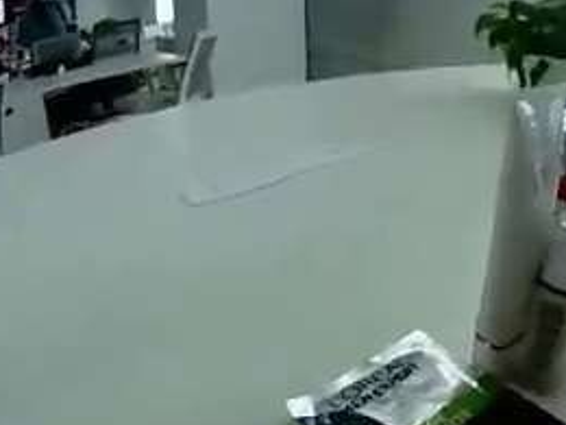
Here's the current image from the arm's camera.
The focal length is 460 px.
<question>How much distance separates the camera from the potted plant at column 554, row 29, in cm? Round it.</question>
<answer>84 cm.</answer>
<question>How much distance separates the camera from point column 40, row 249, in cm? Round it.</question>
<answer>50 cm.</answer>
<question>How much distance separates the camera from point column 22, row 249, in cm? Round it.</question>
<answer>50 cm.</answer>
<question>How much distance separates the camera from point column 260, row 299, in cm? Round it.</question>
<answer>38 cm.</answer>
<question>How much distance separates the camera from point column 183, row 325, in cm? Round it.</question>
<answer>36 cm.</answer>
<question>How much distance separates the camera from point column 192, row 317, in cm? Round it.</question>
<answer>37 cm.</answer>
